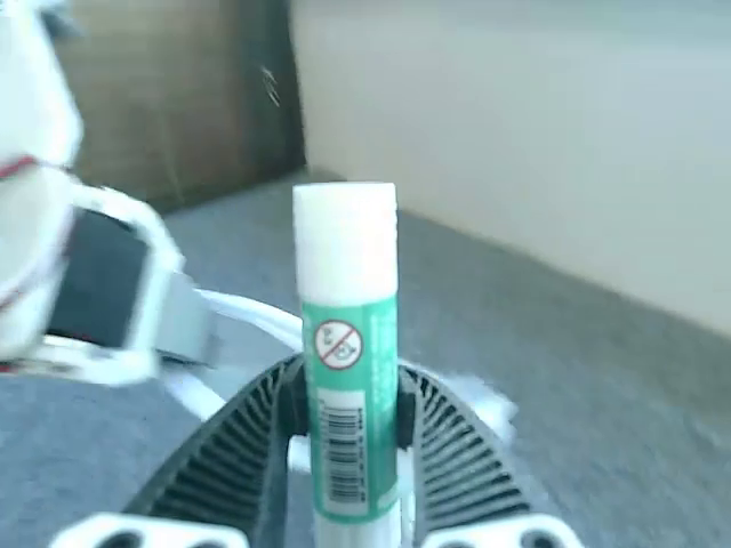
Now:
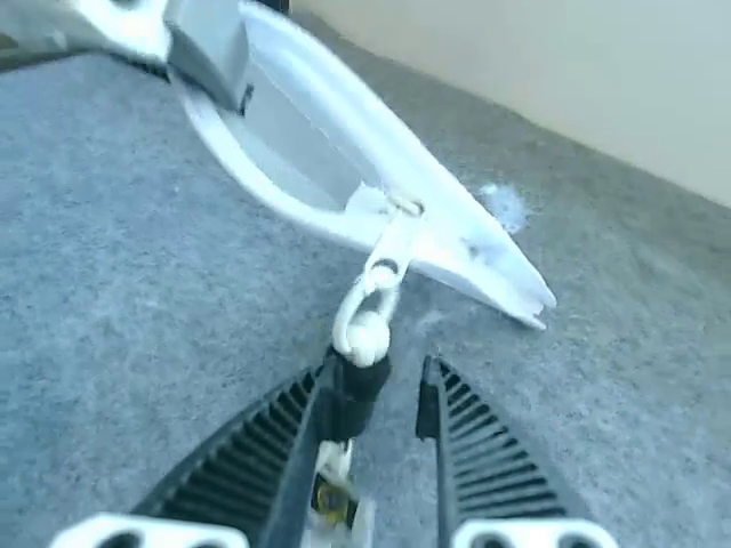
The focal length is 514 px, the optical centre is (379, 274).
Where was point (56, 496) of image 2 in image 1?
out of view
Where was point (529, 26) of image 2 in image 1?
[540, 175]
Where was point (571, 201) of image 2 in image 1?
[607, 352]
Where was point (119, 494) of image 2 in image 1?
out of view
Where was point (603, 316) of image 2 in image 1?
[662, 502]
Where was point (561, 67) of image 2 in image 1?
[577, 211]
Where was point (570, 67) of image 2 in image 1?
[586, 211]
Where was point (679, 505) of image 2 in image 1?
out of view
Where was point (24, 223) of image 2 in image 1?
[50, 426]
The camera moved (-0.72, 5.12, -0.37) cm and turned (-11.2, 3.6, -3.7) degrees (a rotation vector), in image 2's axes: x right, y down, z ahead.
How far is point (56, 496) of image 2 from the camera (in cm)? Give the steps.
Same point in image 1: out of view, so can't triangulate
Estimated depth ~ 21.2 cm
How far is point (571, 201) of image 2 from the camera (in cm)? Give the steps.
Same point in image 1: (607, 352)
Lens distortion: small
With the camera's turn undone = (607, 352) rotated by (11.2, -3.6, 3.7) degrees = (565, 263)
Parallax in y = 263 - 201 = 62 px
Pixels from centre = 263 - 274 = -11 px
Depth = (focal length * move down - pixels from centre * move ahead) / parallax = (514 * 5.12 - (-11) * (-0.37)) / 62 = (2631.68 - 4.07) / 62 = 2627.61 / 62 = 42.4 cm
